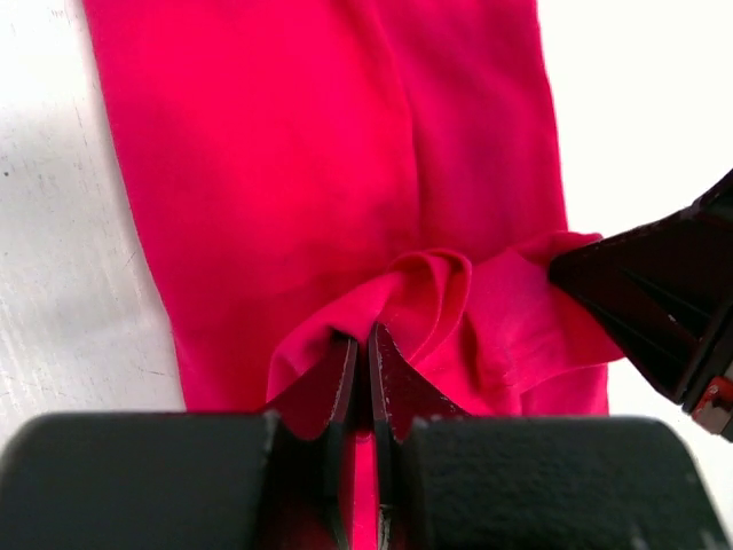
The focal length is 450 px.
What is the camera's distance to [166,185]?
14.8cm

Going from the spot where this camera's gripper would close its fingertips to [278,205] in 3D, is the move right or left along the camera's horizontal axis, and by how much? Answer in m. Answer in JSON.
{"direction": "left", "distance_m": 0.030}

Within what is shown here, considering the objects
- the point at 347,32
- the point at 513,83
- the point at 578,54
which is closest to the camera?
the point at 347,32

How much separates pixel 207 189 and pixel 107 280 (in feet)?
0.15

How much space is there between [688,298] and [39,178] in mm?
207

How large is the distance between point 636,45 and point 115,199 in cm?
28.3

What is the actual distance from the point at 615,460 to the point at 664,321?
0.14 meters

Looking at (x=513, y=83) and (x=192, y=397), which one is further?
(x=513, y=83)

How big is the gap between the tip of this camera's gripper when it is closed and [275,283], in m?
0.04

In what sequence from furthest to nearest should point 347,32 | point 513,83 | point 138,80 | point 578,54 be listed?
point 578,54 > point 513,83 > point 347,32 > point 138,80

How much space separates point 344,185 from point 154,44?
2.95 inches

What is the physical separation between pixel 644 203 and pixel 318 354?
0.751 feet

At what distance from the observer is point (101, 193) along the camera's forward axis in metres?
0.15

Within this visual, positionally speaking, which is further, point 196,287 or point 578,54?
point 578,54

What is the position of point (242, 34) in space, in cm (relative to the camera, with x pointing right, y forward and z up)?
(-4.2, 14.8, 8.2)

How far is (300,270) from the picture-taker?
6.24 inches

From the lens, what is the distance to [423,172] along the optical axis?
18.1 cm

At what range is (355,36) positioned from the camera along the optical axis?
0.537ft

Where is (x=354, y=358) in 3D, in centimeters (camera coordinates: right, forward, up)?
(-0.4, 11.2, -1.9)

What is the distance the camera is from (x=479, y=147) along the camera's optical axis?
0.639 ft

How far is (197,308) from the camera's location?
153mm

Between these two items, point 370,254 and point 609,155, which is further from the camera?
point 609,155

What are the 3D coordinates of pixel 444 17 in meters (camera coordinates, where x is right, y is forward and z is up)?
(0.032, 0.186, 0.110)

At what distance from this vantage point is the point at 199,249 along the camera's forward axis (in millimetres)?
151

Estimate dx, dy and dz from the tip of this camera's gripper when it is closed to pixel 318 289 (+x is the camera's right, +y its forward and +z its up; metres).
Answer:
(-0.016, 0.012, 0.015)

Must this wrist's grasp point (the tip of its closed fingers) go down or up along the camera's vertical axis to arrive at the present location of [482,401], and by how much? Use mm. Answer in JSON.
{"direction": "down", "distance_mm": 33}

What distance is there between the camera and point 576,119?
239 mm
